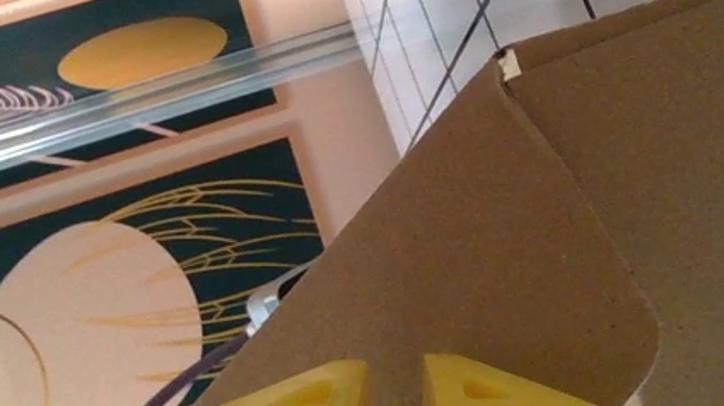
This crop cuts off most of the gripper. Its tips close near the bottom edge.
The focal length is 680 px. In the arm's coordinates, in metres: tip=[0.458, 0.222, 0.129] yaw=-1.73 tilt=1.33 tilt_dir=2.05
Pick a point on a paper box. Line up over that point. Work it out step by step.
Paper box: pixel (723, 171)
Where the gripper would land: (589, 327)
Gap right in the picture ~ -0.016 m (as if seen from straight overhead; perspective puts the point's pixel right of the landing spot)
Gap up in the picture ~ 0.000 m
Picture right, in the arm's axes = (cos(yaw), sin(yaw)) = (cos(-1.73), sin(-1.73)) = (-0.159, -0.987)
Picture up, in the arm's axes = (-sin(yaw), cos(yaw)) = (0.987, -0.159)
Move = gap right * picture right + gap up * picture up = -0.016 * (-0.159, -0.987) + 0.000 * (0.987, -0.159) = (0.003, 0.016) m
New position = tip + move = (0.458, 0.222) + (0.003, 0.016) = (0.461, 0.238) m
Distance to move = sqrt(0.003**2 + 0.016**2) = 0.016 m
Lined up before the move (within 0.02 m)? 0.016 < 0.02, so yes
